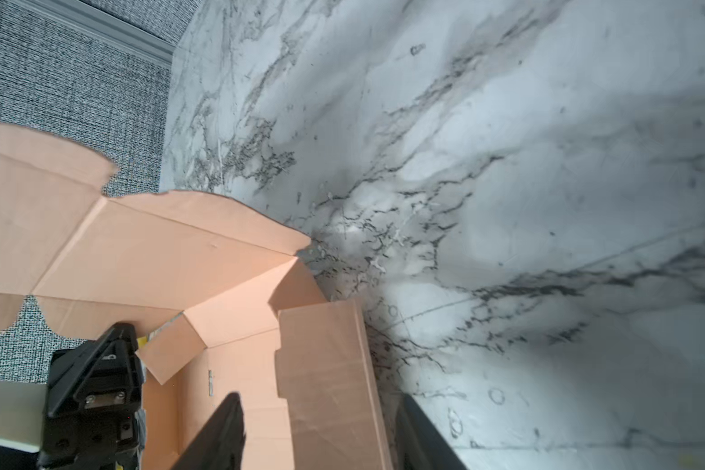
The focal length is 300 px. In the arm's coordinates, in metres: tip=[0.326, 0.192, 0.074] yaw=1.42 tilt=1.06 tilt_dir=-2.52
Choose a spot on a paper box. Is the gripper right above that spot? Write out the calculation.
Paper box: at (141, 258)
Going straight down, the gripper lands at: (436, 384)
Gap right in the picture ≈ -0.107 m
Gap up in the picture ≈ 0.056 m
Picture right, in the arm's axes = (cos(yaw), sin(yaw)) = (cos(1.42), sin(1.42)) = (0.150, 0.989)
Picture up, in the arm's axes = (-sin(yaw), cos(yaw)) = (-0.989, 0.150)
Move = gap right * picture right + gap up * picture up = -0.107 * (0.150, 0.989) + 0.056 * (-0.989, 0.150) = (-0.071, -0.097) m
Goal = tip + move = (0.326, 0.192) + (-0.071, -0.097) = (0.255, 0.095) m
Length of the move = sqrt((-0.071)^2 + (-0.097)^2) = 0.120 m
Lined up (within 0.02 m)? 0.120 >= 0.02, so no
